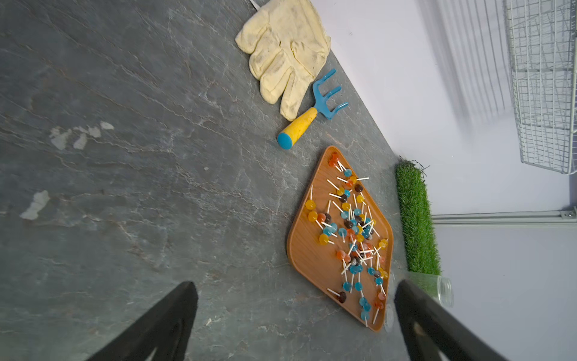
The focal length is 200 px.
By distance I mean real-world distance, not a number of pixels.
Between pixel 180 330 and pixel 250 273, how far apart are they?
15.8 cm

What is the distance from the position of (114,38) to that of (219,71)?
97 mm

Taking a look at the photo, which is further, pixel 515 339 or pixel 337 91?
pixel 515 339

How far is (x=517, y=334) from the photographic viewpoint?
0.561 meters

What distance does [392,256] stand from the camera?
51.8 cm

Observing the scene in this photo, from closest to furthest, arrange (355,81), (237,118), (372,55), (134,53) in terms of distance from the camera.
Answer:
(134,53) → (237,118) → (372,55) → (355,81)

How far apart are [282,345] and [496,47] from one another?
62.0 cm

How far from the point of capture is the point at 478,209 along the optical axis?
0.765 meters

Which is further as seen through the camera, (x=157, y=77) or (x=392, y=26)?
(x=392, y=26)

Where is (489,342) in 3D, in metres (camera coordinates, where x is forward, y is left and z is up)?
(0.582, -0.571, -0.445)

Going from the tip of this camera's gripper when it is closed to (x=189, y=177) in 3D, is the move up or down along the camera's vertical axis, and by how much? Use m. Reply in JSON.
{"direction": "up", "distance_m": 0.051}

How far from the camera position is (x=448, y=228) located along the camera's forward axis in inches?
32.71

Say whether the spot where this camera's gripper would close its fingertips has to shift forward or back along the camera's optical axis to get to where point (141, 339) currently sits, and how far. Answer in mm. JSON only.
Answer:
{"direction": "back", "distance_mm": 33}

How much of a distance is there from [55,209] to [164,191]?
6.7 cm

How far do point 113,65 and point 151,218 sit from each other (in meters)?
0.130

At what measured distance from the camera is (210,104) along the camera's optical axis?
0.234 meters

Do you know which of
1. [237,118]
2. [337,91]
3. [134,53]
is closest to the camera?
[134,53]

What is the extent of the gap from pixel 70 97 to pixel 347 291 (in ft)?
1.325

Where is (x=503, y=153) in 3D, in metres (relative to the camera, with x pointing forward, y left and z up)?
(0.554, -0.583, 0.064)

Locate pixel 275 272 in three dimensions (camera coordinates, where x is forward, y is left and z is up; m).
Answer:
(0.260, 0.020, -0.113)

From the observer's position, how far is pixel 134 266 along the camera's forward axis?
0.545 ft

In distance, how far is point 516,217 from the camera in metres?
0.708

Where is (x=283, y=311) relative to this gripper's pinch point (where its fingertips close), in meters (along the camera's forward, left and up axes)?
(0.164, 0.010, -0.109)

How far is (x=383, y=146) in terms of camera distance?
0.582 metres

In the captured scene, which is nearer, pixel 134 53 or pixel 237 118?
pixel 134 53

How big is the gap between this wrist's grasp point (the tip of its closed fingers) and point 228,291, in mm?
151

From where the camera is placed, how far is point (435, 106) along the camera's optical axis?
51.8cm
